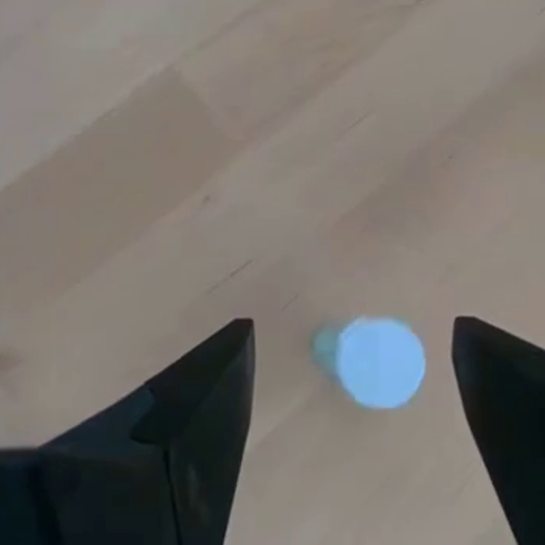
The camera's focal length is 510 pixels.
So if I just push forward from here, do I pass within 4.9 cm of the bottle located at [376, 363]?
Yes.
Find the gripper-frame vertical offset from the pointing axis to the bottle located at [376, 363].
2.6 cm down.
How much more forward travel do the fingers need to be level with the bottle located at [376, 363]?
3.6 cm.
